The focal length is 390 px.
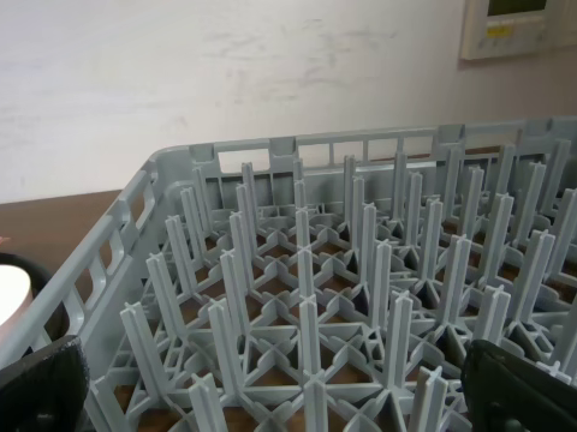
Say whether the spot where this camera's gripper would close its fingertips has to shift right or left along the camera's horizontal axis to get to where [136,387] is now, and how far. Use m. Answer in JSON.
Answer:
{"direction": "left", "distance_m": 0.103}

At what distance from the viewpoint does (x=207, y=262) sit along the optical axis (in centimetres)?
39.8

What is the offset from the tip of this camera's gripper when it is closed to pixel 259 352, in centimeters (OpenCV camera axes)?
(-1.8, 7.1, 20.5)

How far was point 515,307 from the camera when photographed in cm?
31.5

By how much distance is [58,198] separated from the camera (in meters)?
0.606

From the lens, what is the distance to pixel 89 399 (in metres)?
0.186

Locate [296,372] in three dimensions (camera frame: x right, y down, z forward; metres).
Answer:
(0.005, 0.112, 0.278)

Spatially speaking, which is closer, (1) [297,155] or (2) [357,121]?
(1) [297,155]

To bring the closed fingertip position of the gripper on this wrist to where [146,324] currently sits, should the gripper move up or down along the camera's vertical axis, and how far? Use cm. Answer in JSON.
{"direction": "down", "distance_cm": 3.3}

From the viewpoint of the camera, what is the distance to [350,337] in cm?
31.2

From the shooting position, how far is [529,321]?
316mm

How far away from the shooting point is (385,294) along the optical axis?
0.302m

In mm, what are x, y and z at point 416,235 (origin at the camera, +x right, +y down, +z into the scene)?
(131, 20, 408)

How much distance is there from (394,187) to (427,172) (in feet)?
0.148

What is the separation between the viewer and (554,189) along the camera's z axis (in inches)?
17.34

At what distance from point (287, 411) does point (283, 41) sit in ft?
1.582

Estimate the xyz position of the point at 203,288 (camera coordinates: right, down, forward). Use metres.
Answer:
(-0.081, 0.069, 0.368)

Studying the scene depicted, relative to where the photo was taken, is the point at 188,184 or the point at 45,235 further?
the point at 45,235

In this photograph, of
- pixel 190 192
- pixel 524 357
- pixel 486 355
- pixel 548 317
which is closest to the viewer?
pixel 486 355

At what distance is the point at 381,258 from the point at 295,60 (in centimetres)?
38.4

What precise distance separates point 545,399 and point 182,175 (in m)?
0.443

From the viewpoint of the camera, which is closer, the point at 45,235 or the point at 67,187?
the point at 45,235

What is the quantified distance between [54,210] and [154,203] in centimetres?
26.1

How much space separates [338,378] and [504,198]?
19.8cm

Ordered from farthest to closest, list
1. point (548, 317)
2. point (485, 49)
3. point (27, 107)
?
point (485, 49) > point (27, 107) > point (548, 317)

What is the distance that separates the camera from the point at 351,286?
369 millimetres

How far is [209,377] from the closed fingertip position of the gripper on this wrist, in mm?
109
